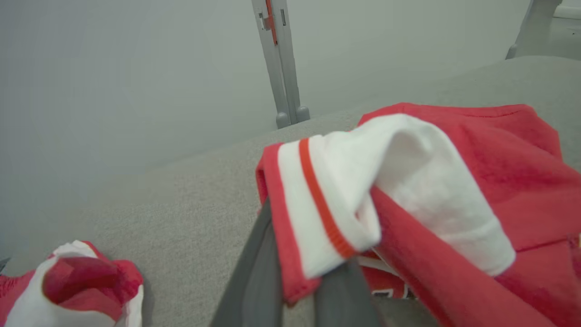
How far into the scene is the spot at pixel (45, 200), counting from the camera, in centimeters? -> 56.3 cm
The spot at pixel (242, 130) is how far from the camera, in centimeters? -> 65.2 cm
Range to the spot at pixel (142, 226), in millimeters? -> 240 mm
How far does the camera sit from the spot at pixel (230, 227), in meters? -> 0.218 m
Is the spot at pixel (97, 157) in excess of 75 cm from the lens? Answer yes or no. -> no
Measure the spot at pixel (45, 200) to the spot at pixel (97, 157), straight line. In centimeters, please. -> 20.4 cm
